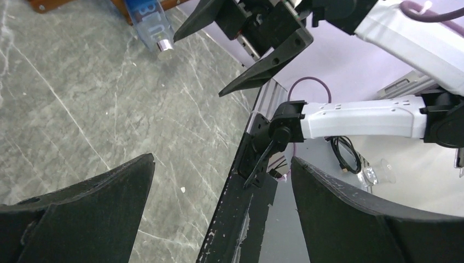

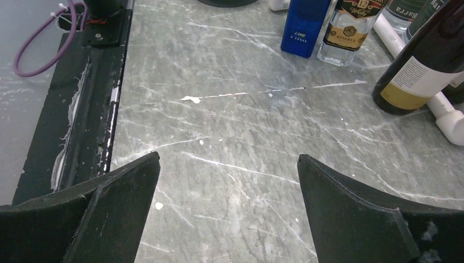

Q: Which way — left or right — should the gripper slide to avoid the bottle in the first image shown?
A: Right
